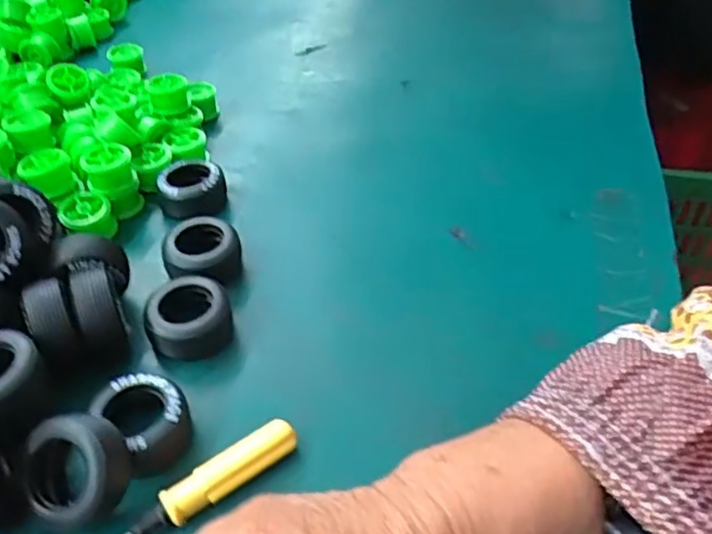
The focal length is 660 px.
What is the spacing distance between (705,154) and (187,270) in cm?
94.8

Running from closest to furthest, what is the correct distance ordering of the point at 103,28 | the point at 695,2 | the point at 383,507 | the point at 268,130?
the point at 383,507 → the point at 268,130 → the point at 103,28 → the point at 695,2

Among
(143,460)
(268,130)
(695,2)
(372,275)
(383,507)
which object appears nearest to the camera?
(383,507)

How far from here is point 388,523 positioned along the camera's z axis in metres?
0.230

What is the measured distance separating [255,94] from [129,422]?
36.6cm

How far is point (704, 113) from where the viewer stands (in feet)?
3.342

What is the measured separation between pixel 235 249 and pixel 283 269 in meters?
0.042

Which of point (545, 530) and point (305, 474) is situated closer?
point (545, 530)

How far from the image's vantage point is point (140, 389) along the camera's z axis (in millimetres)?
327

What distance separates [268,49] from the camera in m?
0.691

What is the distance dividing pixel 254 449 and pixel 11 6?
1.850 ft

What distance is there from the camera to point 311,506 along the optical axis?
0.776ft

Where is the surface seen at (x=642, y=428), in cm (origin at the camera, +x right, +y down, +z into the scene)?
(10.7, 6.1, 24.9)

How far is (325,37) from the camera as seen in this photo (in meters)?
0.680

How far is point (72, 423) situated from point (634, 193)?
1.258 feet

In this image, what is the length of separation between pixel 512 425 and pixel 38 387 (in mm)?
233

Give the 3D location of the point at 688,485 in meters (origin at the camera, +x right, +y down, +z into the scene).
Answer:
(0.118, 0.078, 0.238)

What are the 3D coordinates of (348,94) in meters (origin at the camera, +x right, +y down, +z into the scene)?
(-0.007, -0.155, 0.589)

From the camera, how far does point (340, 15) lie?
732mm

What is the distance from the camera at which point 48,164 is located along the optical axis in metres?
0.439

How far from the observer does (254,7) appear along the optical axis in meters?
0.771

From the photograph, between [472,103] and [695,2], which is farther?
[695,2]

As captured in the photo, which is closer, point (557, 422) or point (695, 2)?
point (557, 422)
